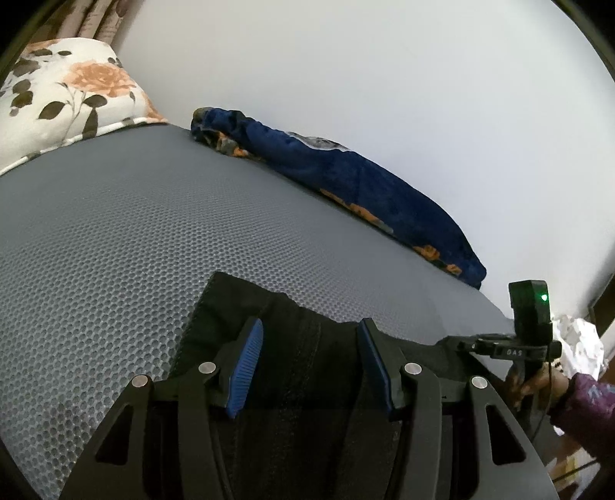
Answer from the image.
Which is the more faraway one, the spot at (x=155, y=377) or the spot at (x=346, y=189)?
The spot at (x=346, y=189)
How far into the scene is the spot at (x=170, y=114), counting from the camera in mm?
~475 mm
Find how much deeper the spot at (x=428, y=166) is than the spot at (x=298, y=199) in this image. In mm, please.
~93 mm
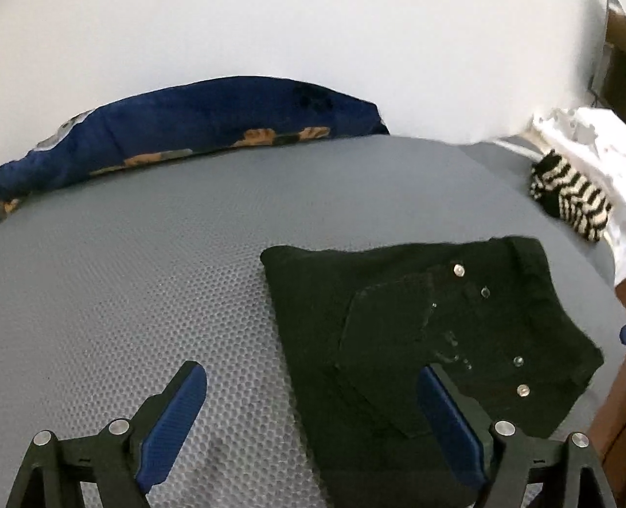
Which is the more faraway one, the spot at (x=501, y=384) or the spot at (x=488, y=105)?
The spot at (x=488, y=105)
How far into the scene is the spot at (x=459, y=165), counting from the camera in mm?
~552 mm
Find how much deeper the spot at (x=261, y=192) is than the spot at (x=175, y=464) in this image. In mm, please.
~237 mm
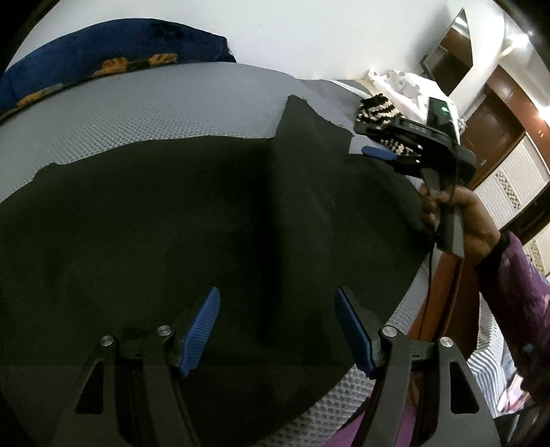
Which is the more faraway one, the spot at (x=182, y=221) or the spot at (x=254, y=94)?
The spot at (x=254, y=94)
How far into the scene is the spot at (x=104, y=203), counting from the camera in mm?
~115 mm
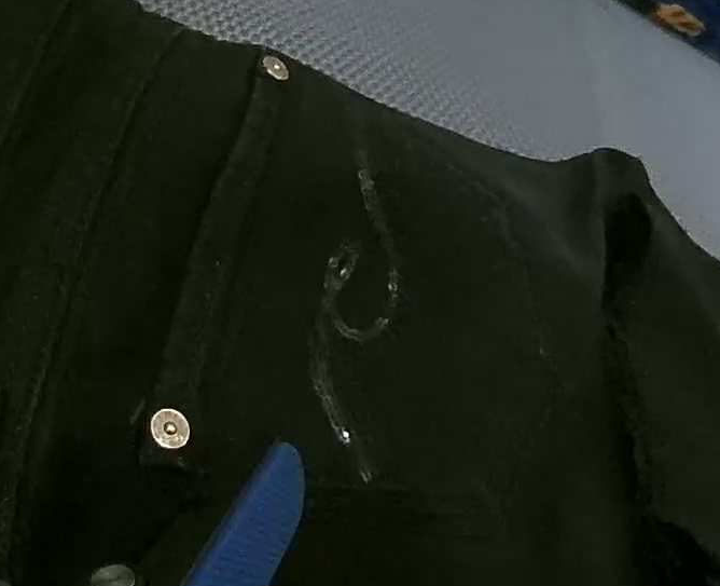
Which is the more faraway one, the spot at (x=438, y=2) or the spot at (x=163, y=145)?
The spot at (x=438, y=2)
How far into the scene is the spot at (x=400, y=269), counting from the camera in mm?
~210 mm
